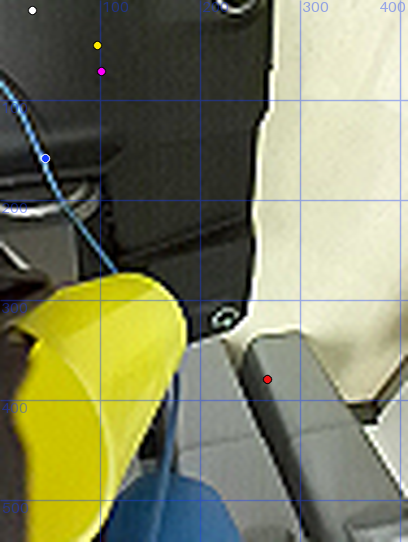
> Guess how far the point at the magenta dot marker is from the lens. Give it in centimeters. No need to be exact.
~41 cm
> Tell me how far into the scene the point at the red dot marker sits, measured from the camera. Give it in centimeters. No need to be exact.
~110 cm
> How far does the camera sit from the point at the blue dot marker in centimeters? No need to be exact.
~42 cm
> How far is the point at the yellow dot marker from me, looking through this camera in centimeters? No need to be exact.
~39 cm
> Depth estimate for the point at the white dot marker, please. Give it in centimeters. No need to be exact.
~36 cm
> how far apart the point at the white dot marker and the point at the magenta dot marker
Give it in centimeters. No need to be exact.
~8 cm
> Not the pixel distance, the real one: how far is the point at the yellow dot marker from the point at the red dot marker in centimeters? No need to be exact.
~92 cm
